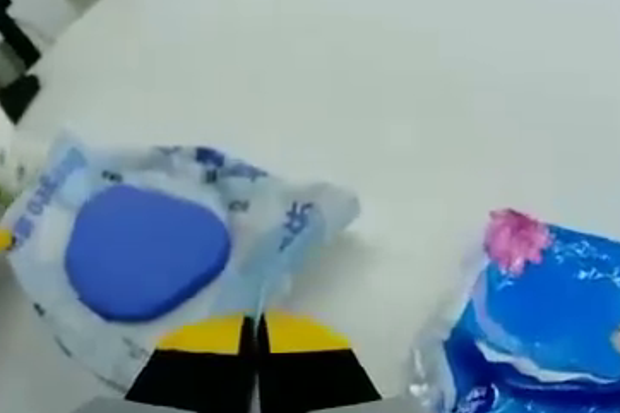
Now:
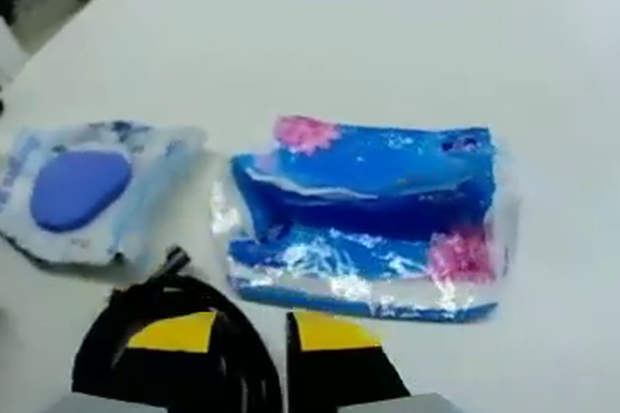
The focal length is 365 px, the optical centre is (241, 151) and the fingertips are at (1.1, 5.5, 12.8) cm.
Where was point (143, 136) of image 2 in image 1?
[247, 184]
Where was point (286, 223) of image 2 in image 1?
[488, 389]
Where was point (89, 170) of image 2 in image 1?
[160, 226]
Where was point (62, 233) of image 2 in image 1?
[114, 327]
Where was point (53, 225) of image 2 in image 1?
[102, 309]
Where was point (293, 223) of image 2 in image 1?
[496, 391]
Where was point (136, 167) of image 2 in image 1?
[237, 237]
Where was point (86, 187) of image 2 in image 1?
[154, 255]
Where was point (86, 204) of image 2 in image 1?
[155, 291]
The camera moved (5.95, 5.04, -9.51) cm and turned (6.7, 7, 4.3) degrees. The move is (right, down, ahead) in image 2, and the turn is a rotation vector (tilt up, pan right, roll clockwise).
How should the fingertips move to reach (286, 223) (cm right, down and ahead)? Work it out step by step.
In image 1: (488, 389)
Lens distortion: too large to triangulate
Depth: about 17.6 cm
Right of the camera = (x - centre x) * depth / focal length = (286 - 241) * 17.6 / 365 = 2.2 cm
Down from the camera = (y - centre y) * depth / focal length = (223 - 151) * 17.6 / 365 = 3.5 cm
From the fingertips = (right, down, depth) - fingertips = (2.2, 3.5, 17.6) - (1.1, 5.5, 12.8) = (1.1, -2.0, 4.8) cm
Between the fingers? no
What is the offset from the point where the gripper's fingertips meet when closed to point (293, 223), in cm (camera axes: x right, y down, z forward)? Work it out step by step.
In image 1: (496, 391)
Lens distortion: too large to triangulate
Depth: about 17.4 cm
Right of the camera = (x - centre x) * depth / focal length = (293 - 241) * 17.4 / 365 = 2.5 cm
Down from the camera = (y - centre y) * depth / focal length = (223 - 151) * 17.4 / 365 = 3.4 cm
From the fingertips = (right, down, depth) - fingertips = (2.5, 3.4, 17.4) - (1.1, 5.5, 12.8) = (1.4, -2.1, 4.6) cm
Between the fingers? no
